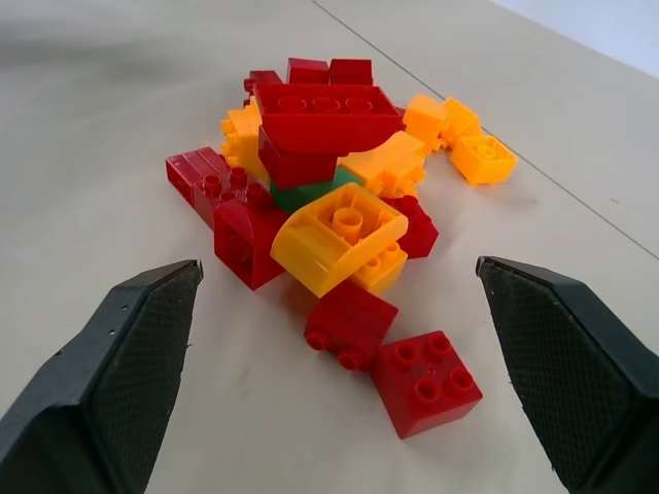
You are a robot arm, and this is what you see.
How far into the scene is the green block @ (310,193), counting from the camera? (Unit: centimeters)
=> I'd estimate 17.8 cm.
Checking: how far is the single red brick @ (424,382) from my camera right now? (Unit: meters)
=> About 0.142 m from the camera.
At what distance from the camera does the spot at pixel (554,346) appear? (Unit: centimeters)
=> I'd say 7.2 cm.
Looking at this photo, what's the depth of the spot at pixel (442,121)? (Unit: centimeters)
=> It's roughly 26.4 cm from the lens.
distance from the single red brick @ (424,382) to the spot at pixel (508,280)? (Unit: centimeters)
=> 6.7 cm
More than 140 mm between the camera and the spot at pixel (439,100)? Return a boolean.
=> True
